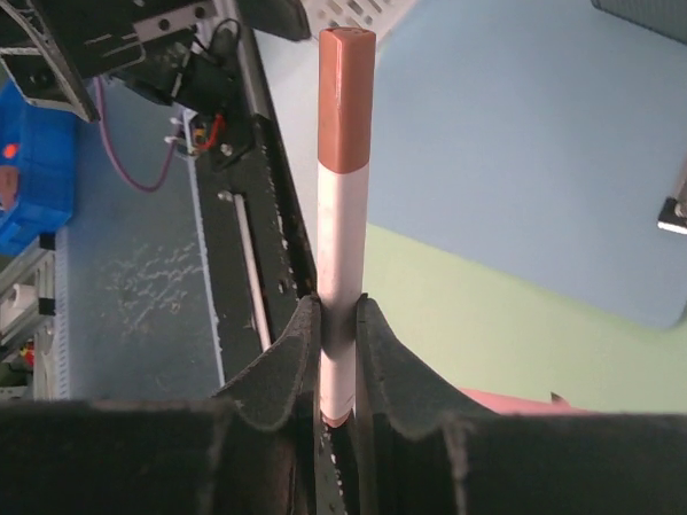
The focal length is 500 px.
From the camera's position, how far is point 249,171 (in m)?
0.564

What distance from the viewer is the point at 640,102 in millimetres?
319

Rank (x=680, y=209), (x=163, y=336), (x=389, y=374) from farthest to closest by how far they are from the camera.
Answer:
(x=163, y=336) → (x=680, y=209) → (x=389, y=374)

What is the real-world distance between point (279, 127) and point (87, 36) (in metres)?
0.326

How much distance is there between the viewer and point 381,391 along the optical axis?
0.081 metres

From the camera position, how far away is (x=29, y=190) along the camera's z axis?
2.545ft

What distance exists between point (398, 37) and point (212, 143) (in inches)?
10.41

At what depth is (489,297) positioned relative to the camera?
35.7 centimetres

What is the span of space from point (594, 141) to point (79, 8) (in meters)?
0.314

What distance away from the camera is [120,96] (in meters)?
0.809

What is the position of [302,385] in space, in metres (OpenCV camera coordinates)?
(-0.007, 0.022, 0.085)

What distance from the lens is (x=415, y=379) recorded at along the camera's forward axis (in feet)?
0.286

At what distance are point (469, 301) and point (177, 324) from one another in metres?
0.369

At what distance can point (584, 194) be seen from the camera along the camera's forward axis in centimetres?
32.8

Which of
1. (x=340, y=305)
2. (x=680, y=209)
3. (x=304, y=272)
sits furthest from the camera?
(x=304, y=272)

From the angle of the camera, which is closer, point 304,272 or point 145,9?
point 145,9

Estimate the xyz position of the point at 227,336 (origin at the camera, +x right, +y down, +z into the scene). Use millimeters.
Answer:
(-123, 84, 529)

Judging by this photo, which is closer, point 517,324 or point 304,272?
point 517,324

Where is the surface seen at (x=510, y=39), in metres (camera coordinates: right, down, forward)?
(0.134, -0.175, 0.393)

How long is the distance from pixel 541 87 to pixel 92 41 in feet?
0.983

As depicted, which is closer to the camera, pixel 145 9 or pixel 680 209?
pixel 145 9

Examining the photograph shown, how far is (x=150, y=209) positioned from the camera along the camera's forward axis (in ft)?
2.222

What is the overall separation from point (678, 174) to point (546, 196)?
0.257ft
